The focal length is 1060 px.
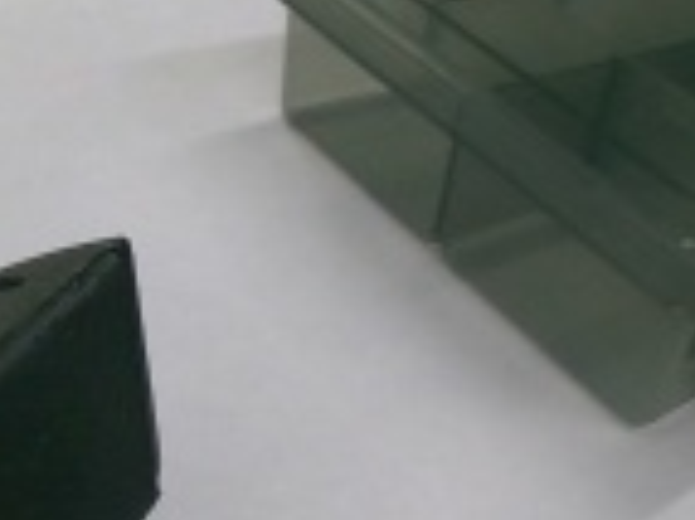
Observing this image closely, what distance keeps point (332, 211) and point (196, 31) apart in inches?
3.36

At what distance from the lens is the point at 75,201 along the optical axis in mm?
237

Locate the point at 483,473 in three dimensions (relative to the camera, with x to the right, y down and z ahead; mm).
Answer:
(25, 38, 188)

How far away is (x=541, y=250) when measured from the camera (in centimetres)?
20.5

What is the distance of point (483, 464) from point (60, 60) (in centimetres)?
15.6

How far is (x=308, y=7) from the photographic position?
0.241m

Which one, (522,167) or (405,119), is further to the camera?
(405,119)

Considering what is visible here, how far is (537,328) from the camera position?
0.700ft

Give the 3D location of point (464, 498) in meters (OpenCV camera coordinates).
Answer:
(0.021, 0.042, 0.184)

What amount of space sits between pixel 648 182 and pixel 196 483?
9.5cm

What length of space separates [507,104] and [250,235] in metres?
0.064

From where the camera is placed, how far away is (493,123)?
20.3cm

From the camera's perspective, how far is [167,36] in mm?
298

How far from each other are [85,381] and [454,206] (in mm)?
146

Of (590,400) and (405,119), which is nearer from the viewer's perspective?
(590,400)

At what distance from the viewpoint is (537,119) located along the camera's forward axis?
20.3 cm

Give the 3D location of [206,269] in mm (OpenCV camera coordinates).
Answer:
(-27, 2, 224)

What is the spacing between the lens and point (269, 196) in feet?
0.805

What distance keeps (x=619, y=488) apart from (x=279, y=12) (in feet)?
0.609

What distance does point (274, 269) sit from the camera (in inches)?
8.89
